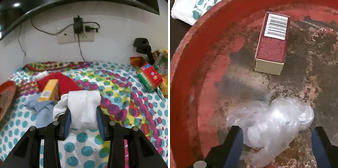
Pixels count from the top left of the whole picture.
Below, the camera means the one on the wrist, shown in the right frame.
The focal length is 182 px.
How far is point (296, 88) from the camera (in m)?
0.196
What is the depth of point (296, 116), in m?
0.151
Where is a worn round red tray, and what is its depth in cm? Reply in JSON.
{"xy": [176, 67], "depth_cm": 14.8}
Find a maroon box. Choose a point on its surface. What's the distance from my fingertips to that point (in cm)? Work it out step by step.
Where the fingertips would meet: at (276, 128), depth ≈ 13.1 cm
Maroon box: at (272, 43), depth ≈ 17.9 cm
Ahead = object depth − fingertip depth = 17.9 − 13.1 = 4.8 cm
Right of the fingertips ≈ -0.4 cm
Down from the fingertips ≈ -7.3 cm
Straight-line distance = √(ahead² + right² + down²) = √(4.8² + (-0.4)² + (-7.3)²) = 8.7 cm
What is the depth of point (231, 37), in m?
0.209
